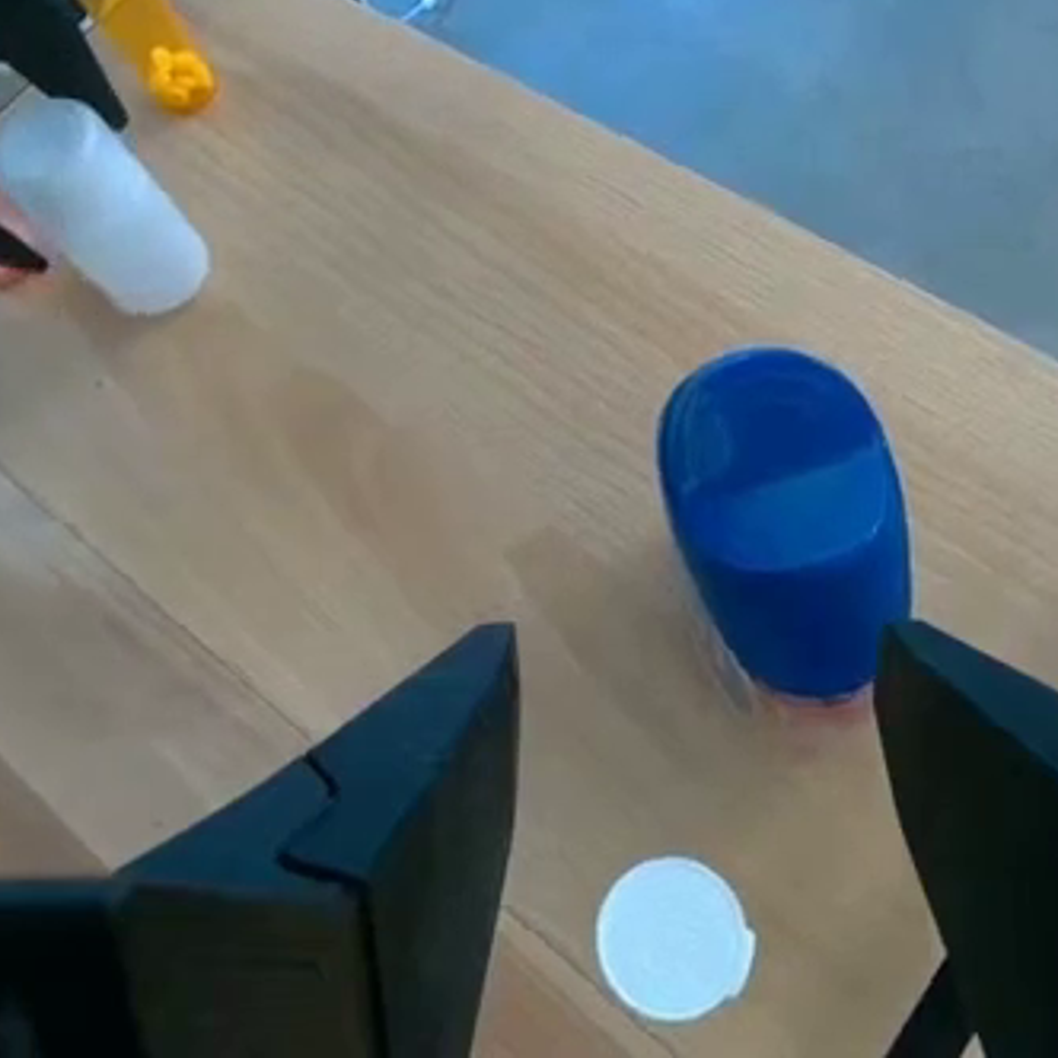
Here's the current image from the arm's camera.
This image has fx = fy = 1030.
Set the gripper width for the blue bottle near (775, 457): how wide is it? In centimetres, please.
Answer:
around 3.8 cm
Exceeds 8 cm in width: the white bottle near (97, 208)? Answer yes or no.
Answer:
no
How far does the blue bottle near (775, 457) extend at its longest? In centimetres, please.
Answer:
around 6.5 cm
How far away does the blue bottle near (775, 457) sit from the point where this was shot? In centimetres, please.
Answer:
around 17.9 cm
